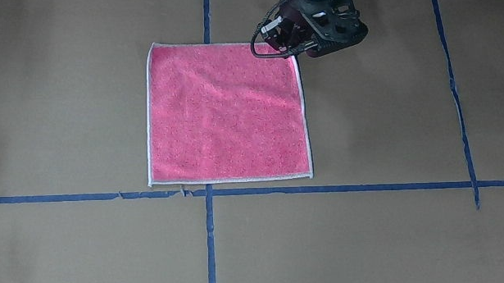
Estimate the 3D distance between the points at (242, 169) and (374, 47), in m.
0.32
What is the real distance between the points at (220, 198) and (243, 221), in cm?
5.0
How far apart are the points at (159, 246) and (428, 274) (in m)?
0.38
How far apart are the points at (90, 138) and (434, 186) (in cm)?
52.6
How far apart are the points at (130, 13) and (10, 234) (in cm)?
40.3
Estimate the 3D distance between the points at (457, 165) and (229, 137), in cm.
35.6
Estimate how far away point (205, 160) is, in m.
0.85
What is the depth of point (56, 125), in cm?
86.7
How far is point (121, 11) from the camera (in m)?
0.96
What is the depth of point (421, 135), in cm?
88.5
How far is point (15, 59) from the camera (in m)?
0.91
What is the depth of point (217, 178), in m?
0.84
